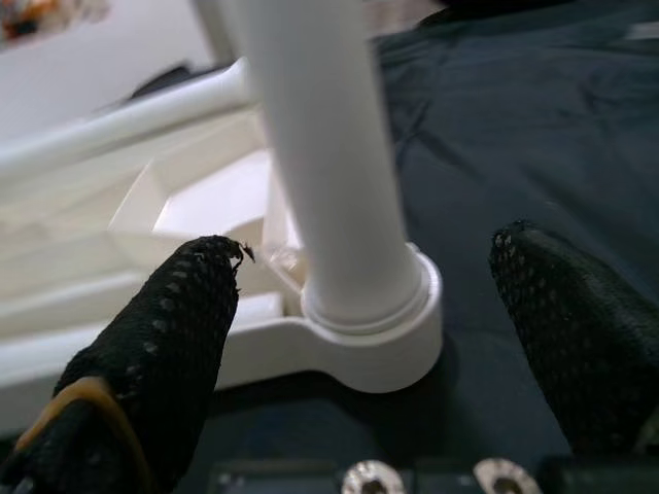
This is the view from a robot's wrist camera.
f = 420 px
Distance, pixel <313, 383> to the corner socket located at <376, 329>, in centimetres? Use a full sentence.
The distance of pixel <313, 383> from the corner socket located at <376, 329> is about 4.5 cm.

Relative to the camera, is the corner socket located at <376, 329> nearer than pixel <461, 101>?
Yes.

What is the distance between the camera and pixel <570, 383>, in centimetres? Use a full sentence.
The camera sees pixel <570, 383> at a depth of 6.9 cm.

